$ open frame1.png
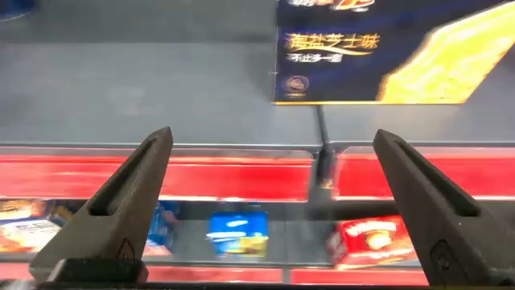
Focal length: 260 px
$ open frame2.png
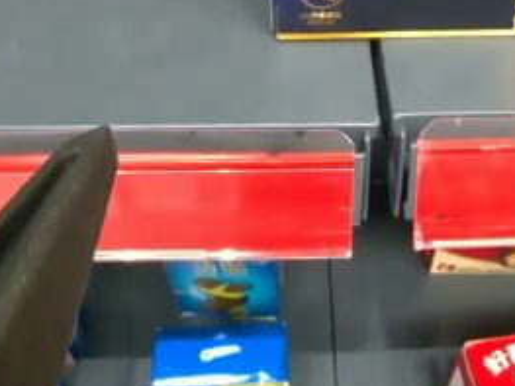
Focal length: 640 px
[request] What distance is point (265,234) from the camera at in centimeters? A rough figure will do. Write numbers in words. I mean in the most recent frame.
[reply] Twenty-three centimetres
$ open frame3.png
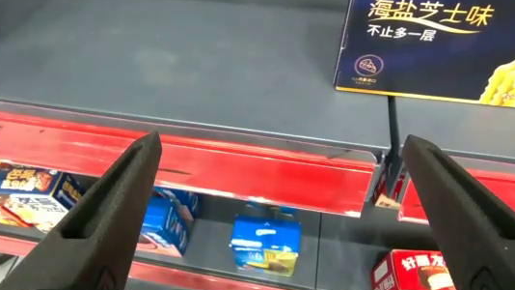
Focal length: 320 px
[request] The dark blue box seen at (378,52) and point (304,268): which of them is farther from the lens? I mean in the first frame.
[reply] Point (304,268)
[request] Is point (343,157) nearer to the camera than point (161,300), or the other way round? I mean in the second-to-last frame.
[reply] Point (343,157)
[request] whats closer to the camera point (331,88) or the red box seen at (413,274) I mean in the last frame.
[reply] Point (331,88)
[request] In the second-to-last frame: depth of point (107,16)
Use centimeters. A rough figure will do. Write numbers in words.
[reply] Twenty-six centimetres
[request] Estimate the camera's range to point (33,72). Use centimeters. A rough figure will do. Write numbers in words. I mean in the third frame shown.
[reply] Twenty-five centimetres
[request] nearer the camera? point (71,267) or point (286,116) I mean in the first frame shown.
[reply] Point (71,267)
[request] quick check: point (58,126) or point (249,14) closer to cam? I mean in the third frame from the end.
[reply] Point (58,126)
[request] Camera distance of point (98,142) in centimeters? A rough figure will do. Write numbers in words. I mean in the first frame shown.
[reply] Twenty-one centimetres
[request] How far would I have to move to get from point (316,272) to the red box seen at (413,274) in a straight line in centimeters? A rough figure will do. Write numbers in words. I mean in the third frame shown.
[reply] Sixteen centimetres
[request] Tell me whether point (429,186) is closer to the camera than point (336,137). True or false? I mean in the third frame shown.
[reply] True
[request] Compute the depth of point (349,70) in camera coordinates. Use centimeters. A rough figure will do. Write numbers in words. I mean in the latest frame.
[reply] Twenty centimetres
